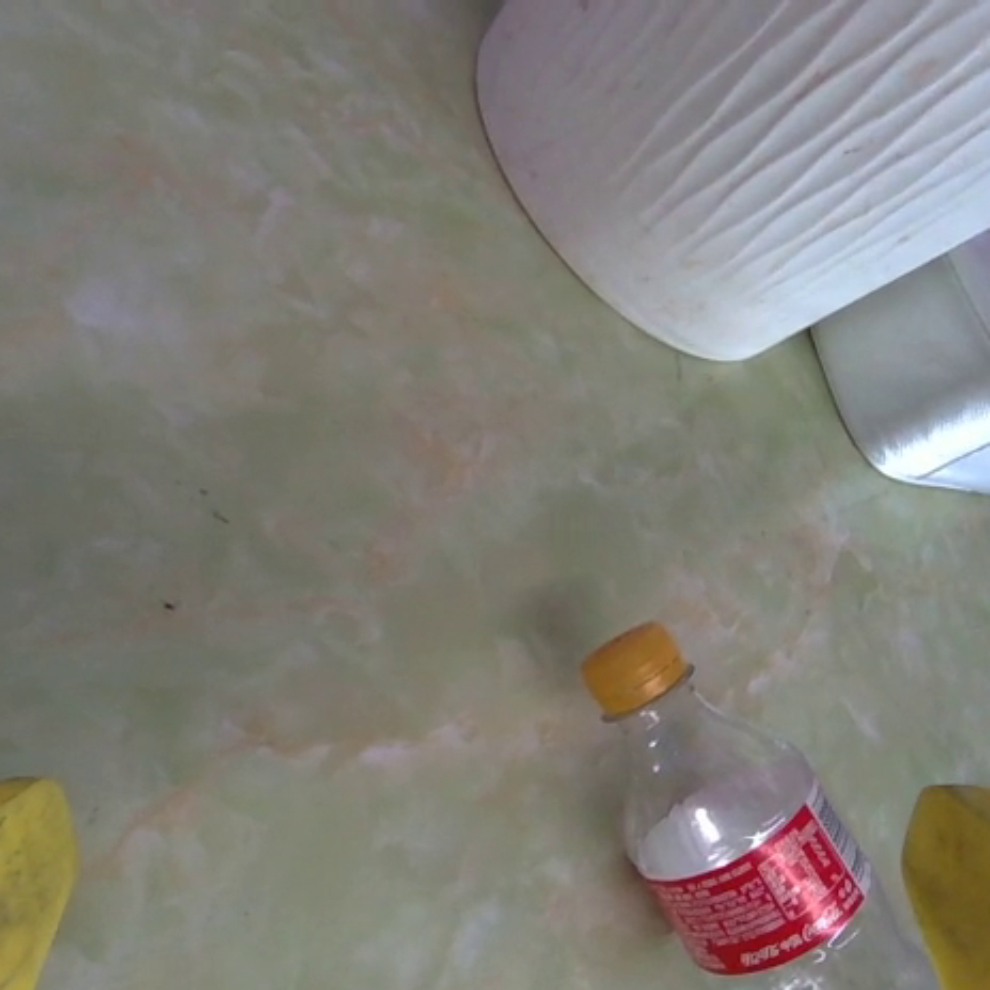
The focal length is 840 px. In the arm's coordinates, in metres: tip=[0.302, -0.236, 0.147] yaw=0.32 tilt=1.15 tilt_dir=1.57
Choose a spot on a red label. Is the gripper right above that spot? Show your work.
Red label: pixel (749, 916)
Where the gripper would land: (153, 884)
Offset right in the picture ≈ 0.149 m
Offset up in the picture ≈ 0.000 m
Picture right, in the arm's axes = (cos(yaw), sin(yaw)) = (cos(0.32), sin(0.32)) = (0.949, 0.315)
Picture up, in the arm's axes = (-sin(yaw), cos(yaw)) = (-0.315, 0.949)
Move = offset right · picture right + offset up · picture up = 0.149 · (0.949, 0.315) + 0.000 · (-0.315, 0.949) = (0.141, 0.047) m
Target = tip + move = (0.302, -0.236) + (0.141, 0.047) = (0.443, -0.189) m
Distance to move = √(0.141² + 0.047²) = 0.149 m
Lined up (within 0.02 m)? 0.149 ≥ 0.02, so no
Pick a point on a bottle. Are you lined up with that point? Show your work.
Bottle: pixel (749, 863)
Where the gripper would land: (153, 884)
Offset right in the picture ≈ 0.144 m
Offset up in the picture ≈ 0.012 m
Picture right, in the arm's axes = (cos(yaw), sin(yaw)) = (cos(0.32), sin(0.32)) = (0.949, 0.315)
Picture up, in the arm's axes = (-sin(yaw), cos(yaw)) = (-0.315, 0.949)
Move = offset right · picture right + offset up · picture up = 0.144 · (0.949, 0.315) + 0.012 · (-0.315, 0.949) = (0.133, 0.057) m
Target = tip + move = (0.302, -0.236) + (0.133, 0.057) = (0.435, -0.179) m
Distance to move = √(0.133² + 0.057²) = 0.145 m
Lined up (within 0.02 m)? 0.145 ≥ 0.02, so no
